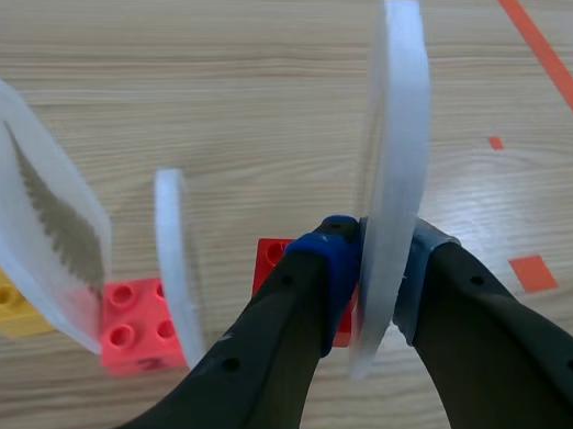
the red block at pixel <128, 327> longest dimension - 34 mm.
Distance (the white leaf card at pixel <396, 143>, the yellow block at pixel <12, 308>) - 159 mm.
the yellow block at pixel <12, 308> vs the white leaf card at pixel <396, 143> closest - The white leaf card.
